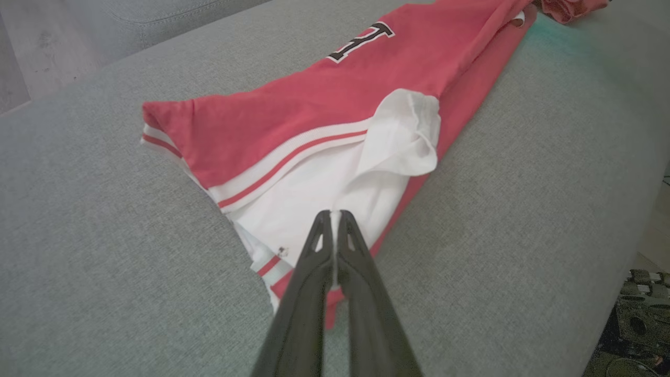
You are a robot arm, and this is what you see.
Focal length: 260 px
### Quick one: the spot at (500, 152) nearer the lens than the garment at pixel (292, 120)? Write 1 for yes and 0 for no.
0

### Less than 50cm between the lens and the spot at (235, 85)? Write 1 for yes and 0 for no.
1

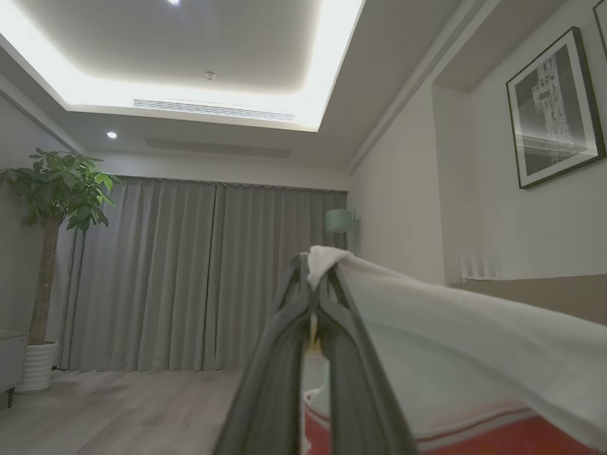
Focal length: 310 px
### Quick one: the potted tree at pixel (50, 252) nearer the lens than the spot at (192, 24)? Write 1 for yes and 0 for no.
0

### Less than 100cm between the lens and the spot at (71, 53)? Write 1 for yes and 0 for no.
0

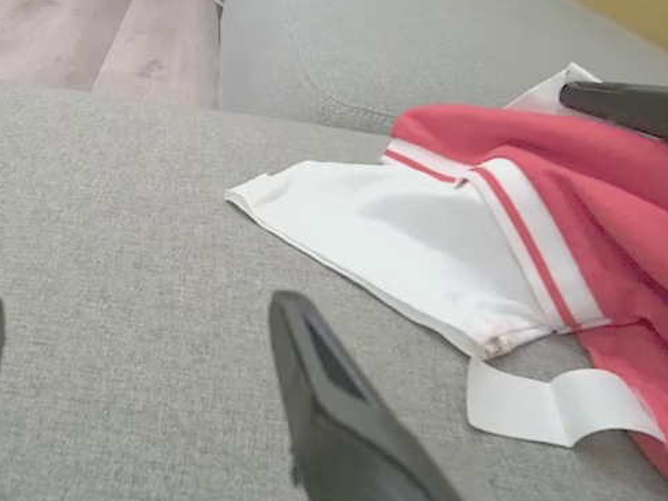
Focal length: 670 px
### Quick one: the spot at (148, 309) nearer the lens than the spot at (52, 369)? Write 1 for yes and 0 for no.
0

### Less than 17cm between the lens and the spot at (45, 231)? Write 1 for yes and 0 for no.
0

